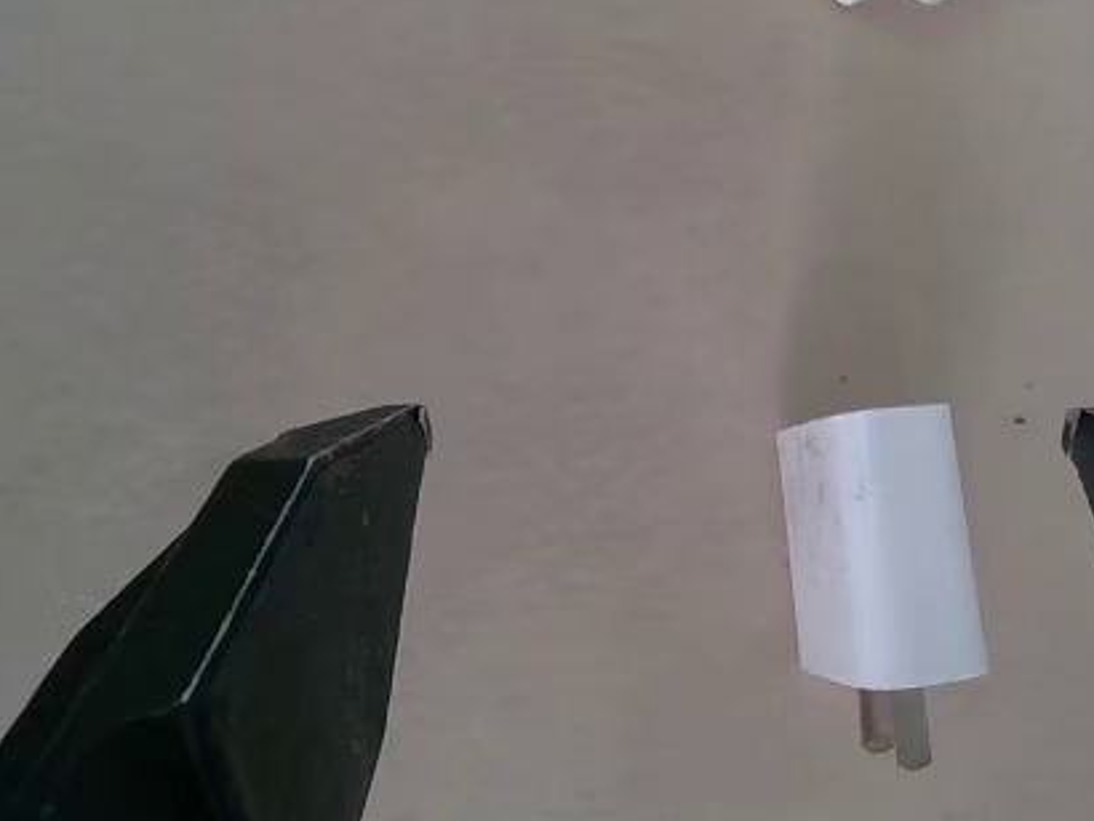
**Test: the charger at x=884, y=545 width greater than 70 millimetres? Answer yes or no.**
No

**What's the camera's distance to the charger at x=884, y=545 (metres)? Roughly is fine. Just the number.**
0.19

